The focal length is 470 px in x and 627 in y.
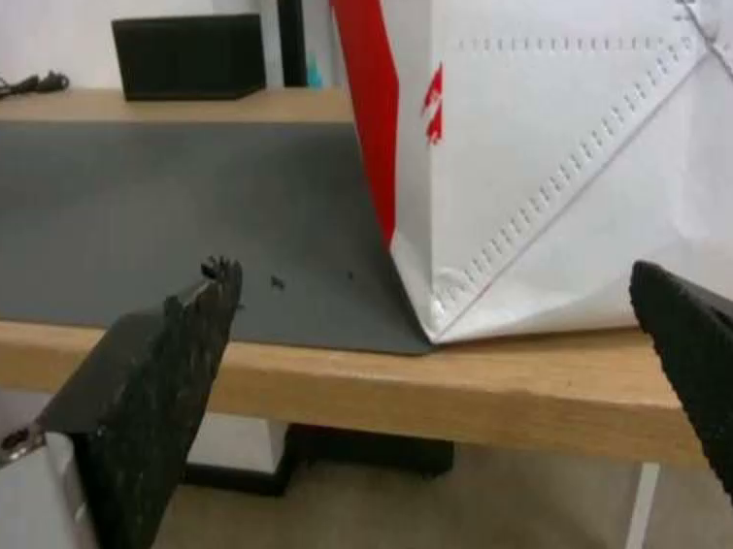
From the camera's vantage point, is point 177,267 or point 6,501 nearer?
point 6,501

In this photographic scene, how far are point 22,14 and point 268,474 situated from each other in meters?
0.897

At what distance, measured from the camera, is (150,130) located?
1.974ft

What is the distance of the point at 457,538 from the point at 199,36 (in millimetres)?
925

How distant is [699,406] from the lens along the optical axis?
93mm

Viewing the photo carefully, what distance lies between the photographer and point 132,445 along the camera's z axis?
8.3 cm

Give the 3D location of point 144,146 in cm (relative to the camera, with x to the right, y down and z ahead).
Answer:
(-24.5, -10.6, 54.2)

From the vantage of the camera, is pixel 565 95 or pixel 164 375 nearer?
pixel 164 375

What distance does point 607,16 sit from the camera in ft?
0.549

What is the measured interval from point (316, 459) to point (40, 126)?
0.853m

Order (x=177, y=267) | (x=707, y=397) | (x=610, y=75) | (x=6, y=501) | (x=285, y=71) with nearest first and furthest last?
(x=6, y=501) → (x=707, y=397) → (x=610, y=75) → (x=177, y=267) → (x=285, y=71)

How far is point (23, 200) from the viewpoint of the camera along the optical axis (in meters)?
0.425

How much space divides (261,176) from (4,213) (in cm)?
20.3

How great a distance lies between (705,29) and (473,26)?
0.287 ft

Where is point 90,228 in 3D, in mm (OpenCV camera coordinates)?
(-201, -25, 361)

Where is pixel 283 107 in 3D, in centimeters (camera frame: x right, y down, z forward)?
(-12.5, -19.0, 72.9)

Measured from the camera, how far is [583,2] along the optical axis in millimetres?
166

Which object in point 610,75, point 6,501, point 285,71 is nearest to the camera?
point 6,501

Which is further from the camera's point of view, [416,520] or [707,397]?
[416,520]

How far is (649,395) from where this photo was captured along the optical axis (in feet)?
0.561

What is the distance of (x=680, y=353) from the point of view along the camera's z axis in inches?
3.95

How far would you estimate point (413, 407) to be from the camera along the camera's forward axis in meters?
0.188
